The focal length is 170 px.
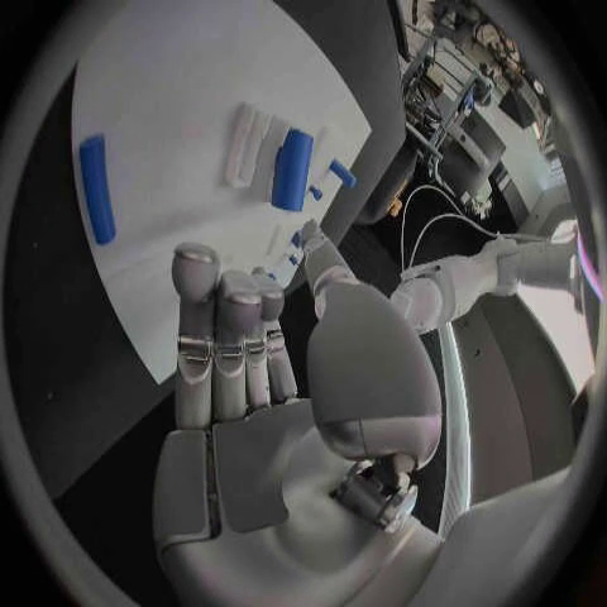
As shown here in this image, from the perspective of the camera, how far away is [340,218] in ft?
1.67

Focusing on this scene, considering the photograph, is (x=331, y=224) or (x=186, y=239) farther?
(x=331, y=224)

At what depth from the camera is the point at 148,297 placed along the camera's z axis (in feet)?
0.42

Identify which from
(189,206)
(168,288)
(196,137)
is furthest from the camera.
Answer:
(168,288)

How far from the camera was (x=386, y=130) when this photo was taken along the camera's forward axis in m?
0.29

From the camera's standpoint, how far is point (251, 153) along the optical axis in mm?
121

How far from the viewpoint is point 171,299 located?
0.16m

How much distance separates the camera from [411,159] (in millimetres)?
1026

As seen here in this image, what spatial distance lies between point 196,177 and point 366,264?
208.5cm

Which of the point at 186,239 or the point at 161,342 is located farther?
the point at 161,342

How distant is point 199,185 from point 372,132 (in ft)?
1.11

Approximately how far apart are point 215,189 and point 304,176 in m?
0.08

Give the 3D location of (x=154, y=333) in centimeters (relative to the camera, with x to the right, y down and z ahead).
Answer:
(-17.2, 2.9, 16.0)

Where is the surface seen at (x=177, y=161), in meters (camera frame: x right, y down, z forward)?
(-0.081, -0.076, 0.082)

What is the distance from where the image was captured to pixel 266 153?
0.14 meters

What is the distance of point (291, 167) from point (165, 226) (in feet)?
0.37

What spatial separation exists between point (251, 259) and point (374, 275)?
2012 millimetres

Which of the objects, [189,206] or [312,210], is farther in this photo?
[312,210]

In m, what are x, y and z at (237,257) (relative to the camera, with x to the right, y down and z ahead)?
(-0.082, -0.049, 0.217)

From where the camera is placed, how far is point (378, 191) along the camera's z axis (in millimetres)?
1215

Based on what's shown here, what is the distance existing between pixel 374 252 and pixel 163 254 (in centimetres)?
267.0

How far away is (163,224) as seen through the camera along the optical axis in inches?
4.06

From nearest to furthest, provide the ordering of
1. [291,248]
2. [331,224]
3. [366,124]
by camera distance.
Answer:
[366,124] < [291,248] < [331,224]
